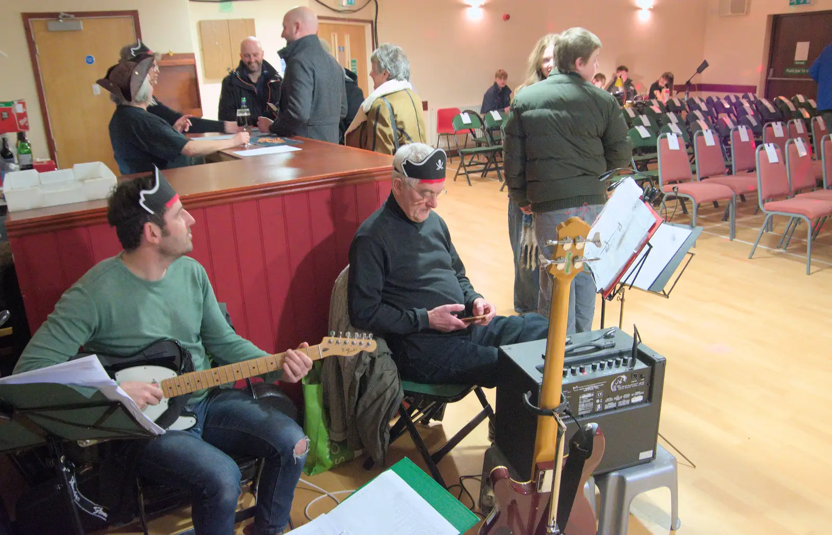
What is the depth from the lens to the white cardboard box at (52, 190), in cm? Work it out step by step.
Edge pixels: (2, 192), (116, 176)
Real size across the line of sight ≈ 39.1 cm
Size in the image = √((116 - 2)² + (192 - 176)²) = 115 px
Focal length ≈ 600 px
Depth = focal length · real size / size in the image = 600 · 39.1 / 115 = 204.0 cm
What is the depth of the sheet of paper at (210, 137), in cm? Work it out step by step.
Edge pixels: (191, 137), (232, 137)
Real size across the line of sight ≈ 22.0 cm
Size in the image = 232 - 191 = 41 px
Depth = focal length · real size / size in the image = 600 · 22.0 / 41 = 322.0 cm
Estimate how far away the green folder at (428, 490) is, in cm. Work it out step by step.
Edge pixels: (398, 461), (471, 527)
Real size across the line of sight ≈ 28.4 cm
Size in the image = √((471 - 398)² + (527 - 461)²) = 98 px
Depth = focal length · real size / size in the image = 600 · 28.4 / 98 = 173.9 cm
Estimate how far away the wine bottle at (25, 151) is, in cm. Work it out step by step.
Edge pixels: (21, 132), (26, 169)
Real size across the line of sight ≈ 25.3 cm
Size in the image = √((26 - 21)² + (169 - 132)²) = 37 px
Depth = focal length · real size / size in the image = 600 · 25.3 / 37 = 410.3 cm
